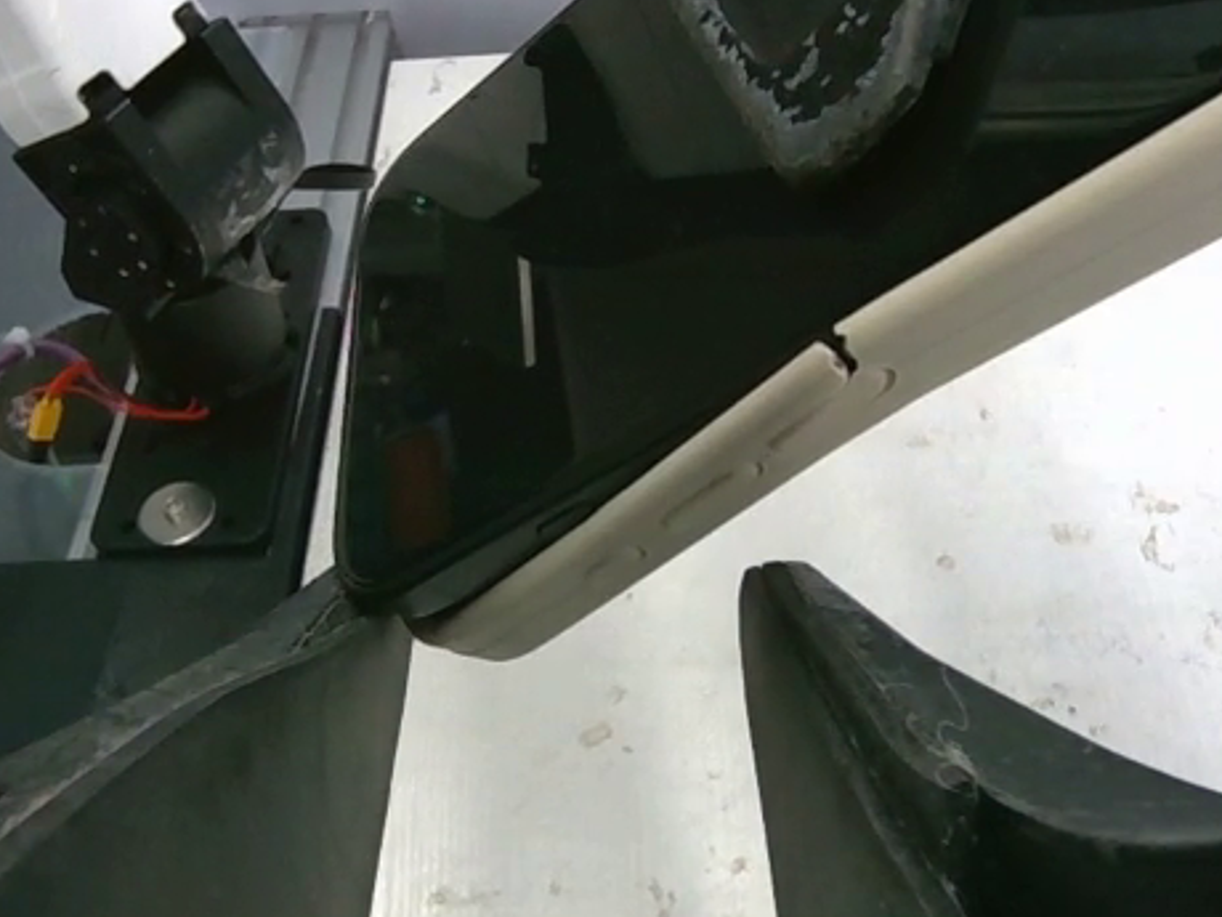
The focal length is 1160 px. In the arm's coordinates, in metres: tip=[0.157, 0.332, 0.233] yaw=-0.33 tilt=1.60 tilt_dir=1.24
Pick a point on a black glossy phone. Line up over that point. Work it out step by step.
Black glossy phone: pixel (599, 267)
Going straight down, the gripper lands at: (571, 585)
Offset right in the image ≈ 0.006 m
Offset up in the image ≈ 0.005 m
Image right, in the arm's axes = (cos(yaw), sin(yaw)) = (cos(-0.33), sin(-0.33)) = (0.946, -0.324)
Image up, in the arm's axes = (-sin(yaw), cos(yaw)) = (0.324, 0.946)
Move = offset right × image right + offset up × image up = 0.006 × (0.946, -0.324) + 0.005 × (0.324, 0.946) = (0.007, 0.003) m
Target = tip + move = (0.157, 0.332) + (0.007, 0.003) = (0.164, 0.335) m
Distance to move = √(0.007² + 0.003²) = 0.008 m
Lined up to begin with (within 0.02 m)? 0.008 < 0.02, so yes
